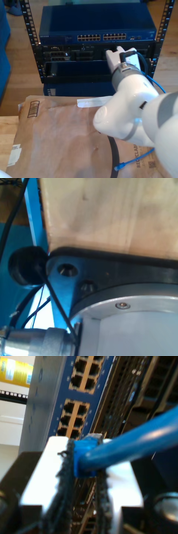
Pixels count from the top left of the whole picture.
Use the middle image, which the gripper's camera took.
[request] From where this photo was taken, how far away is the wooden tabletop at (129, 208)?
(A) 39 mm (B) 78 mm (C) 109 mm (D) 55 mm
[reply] C
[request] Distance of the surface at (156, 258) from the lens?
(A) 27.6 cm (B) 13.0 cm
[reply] B
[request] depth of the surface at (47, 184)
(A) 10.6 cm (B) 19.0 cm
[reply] A
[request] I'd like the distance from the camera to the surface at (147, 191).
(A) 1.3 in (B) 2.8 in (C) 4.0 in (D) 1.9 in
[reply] C
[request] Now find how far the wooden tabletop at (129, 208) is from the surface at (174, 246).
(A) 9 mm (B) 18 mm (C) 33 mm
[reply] C
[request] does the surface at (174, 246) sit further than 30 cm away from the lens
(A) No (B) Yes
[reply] A
